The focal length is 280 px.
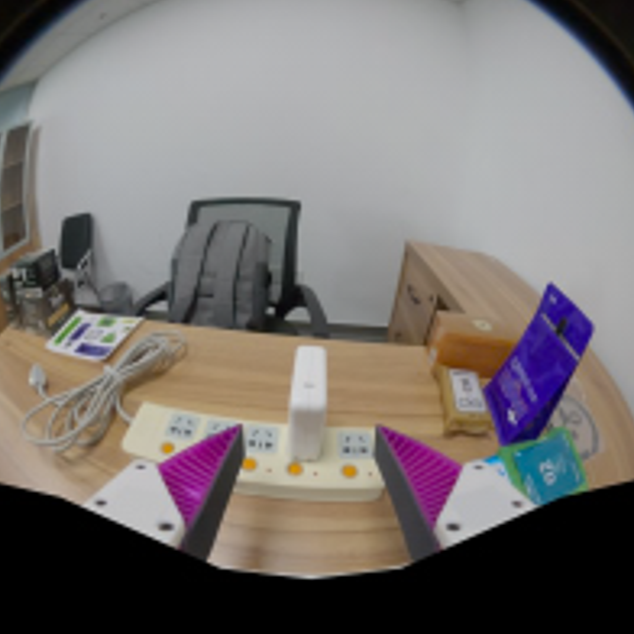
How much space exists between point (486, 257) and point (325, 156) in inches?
35.25

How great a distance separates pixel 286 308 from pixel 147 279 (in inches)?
44.65

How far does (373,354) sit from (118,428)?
1.249 feet

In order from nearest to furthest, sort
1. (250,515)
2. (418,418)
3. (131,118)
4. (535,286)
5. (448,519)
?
1. (448,519)
2. (250,515)
3. (418,418)
4. (535,286)
5. (131,118)

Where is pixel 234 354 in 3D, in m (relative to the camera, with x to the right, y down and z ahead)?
(-0.123, 0.055, 0.410)

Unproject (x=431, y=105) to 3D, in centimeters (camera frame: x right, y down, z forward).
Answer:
(60.4, -110.7, 105.9)

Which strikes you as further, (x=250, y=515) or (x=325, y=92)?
(x=325, y=92)

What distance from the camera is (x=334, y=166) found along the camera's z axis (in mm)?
1259

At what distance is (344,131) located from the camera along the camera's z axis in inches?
45.80

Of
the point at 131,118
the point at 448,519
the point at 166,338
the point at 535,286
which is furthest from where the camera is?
the point at 131,118

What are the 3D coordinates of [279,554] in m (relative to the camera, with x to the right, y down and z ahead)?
(-0.030, 0.202, 0.173)

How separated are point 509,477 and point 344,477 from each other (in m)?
0.194

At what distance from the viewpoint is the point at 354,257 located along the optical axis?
4.941 feet

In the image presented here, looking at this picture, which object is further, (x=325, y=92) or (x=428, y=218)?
(x=428, y=218)

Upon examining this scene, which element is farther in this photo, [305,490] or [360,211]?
[360,211]

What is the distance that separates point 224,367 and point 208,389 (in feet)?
0.159

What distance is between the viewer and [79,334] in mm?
392

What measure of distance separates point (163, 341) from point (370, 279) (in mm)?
1336

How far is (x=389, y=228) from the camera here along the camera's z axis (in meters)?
1.425

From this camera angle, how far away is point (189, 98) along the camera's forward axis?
1.007m

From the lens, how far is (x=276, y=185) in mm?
1308

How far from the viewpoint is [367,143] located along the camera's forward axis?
1.198 m

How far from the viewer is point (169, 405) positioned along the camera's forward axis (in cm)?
30.7
